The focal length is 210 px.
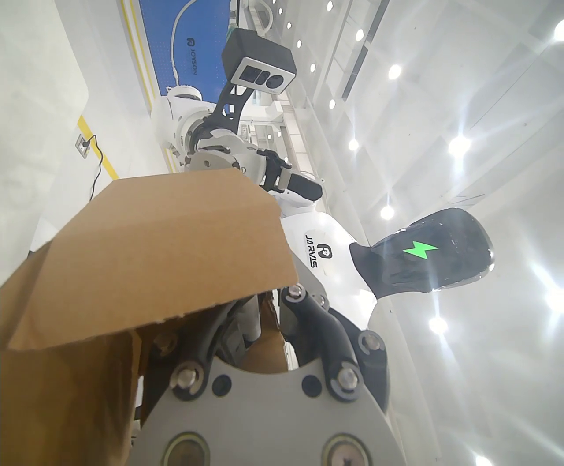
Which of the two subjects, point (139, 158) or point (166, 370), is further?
point (139, 158)

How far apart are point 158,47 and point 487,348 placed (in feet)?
19.485

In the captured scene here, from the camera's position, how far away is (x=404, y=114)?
3811 millimetres

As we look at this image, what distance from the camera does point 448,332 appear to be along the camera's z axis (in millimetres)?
3243

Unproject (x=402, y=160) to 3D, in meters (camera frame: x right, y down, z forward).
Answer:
(2.548, -1.468, 3.953)

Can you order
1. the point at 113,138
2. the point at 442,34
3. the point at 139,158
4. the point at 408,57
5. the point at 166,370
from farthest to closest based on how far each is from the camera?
the point at 408,57 → the point at 442,34 → the point at 139,158 → the point at 113,138 → the point at 166,370

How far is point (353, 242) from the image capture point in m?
0.498

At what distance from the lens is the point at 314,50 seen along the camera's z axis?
5344 millimetres

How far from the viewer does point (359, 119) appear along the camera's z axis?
183.72 inches

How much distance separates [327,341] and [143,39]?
11.568 ft

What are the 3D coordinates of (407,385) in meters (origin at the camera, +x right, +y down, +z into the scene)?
(2.613, 2.792, 3.775)

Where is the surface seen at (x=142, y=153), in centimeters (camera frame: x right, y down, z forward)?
(-154.9, -102.3, 251.0)

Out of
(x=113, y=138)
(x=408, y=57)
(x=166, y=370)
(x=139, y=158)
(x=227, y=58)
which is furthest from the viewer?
(x=408, y=57)

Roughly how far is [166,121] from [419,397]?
5309 millimetres

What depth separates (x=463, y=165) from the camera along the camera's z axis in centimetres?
315.1

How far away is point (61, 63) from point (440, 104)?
4759 millimetres

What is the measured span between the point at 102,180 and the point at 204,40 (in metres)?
2.046

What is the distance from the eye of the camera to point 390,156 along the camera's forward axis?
163.25 inches

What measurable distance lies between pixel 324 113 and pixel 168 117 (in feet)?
20.844

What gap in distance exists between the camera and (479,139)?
2.934 meters

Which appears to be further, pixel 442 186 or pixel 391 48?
pixel 391 48

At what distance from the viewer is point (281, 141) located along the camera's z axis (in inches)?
255.62

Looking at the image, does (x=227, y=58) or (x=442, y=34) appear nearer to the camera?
(x=227, y=58)
